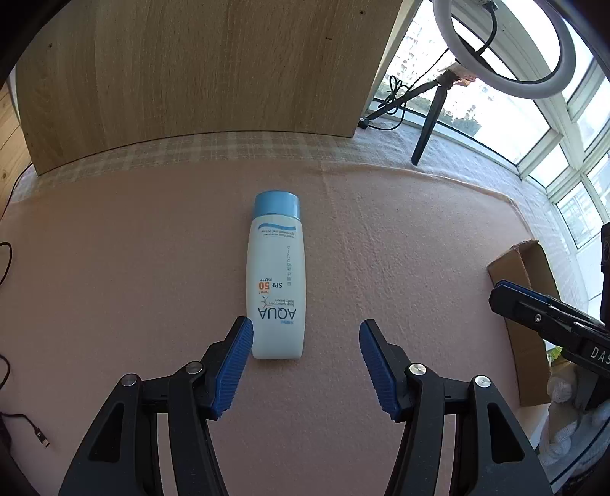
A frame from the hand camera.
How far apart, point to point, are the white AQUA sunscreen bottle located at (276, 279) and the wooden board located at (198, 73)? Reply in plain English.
I get 0.265 m.
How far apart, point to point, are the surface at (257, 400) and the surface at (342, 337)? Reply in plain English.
I get 0.078 m.
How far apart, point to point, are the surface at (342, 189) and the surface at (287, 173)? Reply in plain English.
I get 0.061 m.
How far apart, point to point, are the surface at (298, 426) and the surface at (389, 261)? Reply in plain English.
I get 0.161 m.
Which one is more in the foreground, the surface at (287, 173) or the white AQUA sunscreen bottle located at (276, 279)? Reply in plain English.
Looks like the white AQUA sunscreen bottle located at (276, 279).
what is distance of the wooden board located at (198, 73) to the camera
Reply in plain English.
Its depth is about 0.193 m.
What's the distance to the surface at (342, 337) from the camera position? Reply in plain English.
Approximately 0.168 m.
